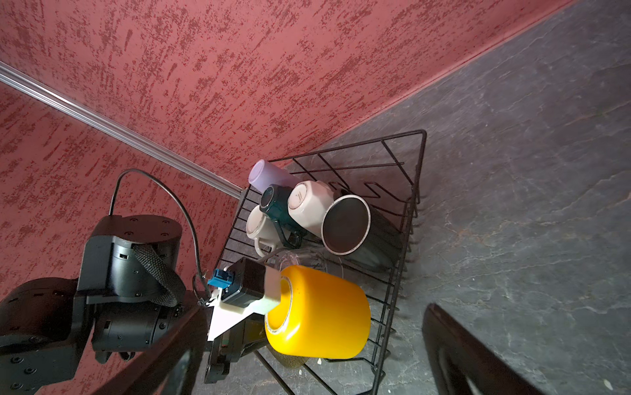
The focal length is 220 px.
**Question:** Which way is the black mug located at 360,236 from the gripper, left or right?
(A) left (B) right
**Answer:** (B) right

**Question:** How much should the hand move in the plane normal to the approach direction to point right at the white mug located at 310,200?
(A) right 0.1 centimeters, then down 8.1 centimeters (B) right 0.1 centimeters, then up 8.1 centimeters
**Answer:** (A) right 0.1 centimeters, then down 8.1 centimeters

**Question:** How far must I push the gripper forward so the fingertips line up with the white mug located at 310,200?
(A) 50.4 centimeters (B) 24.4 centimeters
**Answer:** (B) 24.4 centimeters

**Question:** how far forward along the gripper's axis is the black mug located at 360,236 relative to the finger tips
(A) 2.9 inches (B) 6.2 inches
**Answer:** (B) 6.2 inches

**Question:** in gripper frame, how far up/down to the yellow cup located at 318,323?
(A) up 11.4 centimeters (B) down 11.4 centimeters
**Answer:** (B) down 11.4 centimeters

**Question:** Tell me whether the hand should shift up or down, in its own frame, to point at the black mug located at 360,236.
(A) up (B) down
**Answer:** (B) down

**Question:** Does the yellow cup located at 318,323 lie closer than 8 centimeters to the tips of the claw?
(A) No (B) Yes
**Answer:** (A) No

